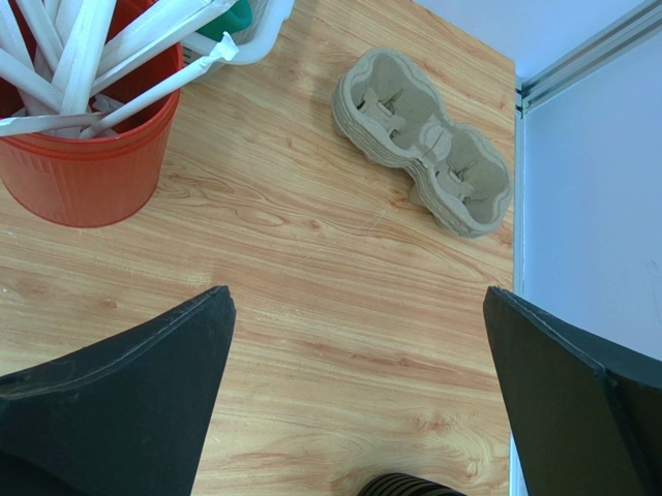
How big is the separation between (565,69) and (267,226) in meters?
0.49

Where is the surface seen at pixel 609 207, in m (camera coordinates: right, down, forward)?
(0.330, -0.048, 0.502)

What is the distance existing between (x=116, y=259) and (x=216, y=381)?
25.1 cm

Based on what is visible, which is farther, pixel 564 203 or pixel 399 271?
pixel 564 203

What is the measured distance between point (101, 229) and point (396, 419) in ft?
0.99

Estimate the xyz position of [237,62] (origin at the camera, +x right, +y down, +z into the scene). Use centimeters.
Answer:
(-6.4, -12.8, 31.0)

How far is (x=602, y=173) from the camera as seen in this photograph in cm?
52.2

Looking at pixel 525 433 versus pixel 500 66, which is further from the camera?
pixel 500 66

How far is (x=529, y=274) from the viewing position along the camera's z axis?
0.58 metres

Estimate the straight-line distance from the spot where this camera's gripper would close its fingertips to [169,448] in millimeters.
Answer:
71

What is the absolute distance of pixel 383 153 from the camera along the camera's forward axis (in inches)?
16.28

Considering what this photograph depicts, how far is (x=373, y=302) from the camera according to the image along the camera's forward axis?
43.6 centimetres

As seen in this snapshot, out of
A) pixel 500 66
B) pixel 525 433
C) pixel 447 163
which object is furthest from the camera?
pixel 500 66

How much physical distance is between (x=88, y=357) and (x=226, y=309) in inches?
2.12

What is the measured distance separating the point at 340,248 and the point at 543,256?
0.30m

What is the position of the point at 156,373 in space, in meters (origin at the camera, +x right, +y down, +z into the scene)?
(-0.037, 0.027, 0.098)

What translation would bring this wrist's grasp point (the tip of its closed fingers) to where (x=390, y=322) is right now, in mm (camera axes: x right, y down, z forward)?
(50, 58, 289)

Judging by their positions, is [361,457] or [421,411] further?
[421,411]

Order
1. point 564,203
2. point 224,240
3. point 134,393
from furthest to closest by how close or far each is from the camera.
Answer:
1. point 564,203
2. point 224,240
3. point 134,393

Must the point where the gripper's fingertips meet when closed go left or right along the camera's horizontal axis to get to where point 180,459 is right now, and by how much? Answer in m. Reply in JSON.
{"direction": "left", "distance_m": 0.046}

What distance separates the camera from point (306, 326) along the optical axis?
0.40 m

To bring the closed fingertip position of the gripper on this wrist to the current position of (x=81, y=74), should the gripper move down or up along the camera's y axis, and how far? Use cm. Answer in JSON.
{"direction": "up", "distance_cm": 11.3}

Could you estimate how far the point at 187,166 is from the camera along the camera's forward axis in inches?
15.26

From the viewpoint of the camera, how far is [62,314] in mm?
327

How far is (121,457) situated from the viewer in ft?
0.28

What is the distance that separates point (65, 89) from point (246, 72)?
0.20 meters

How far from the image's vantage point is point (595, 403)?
77 mm
